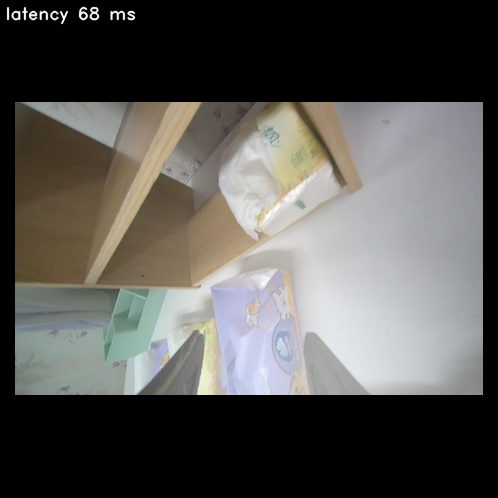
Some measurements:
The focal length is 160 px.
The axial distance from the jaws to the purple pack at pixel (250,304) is 71 mm.
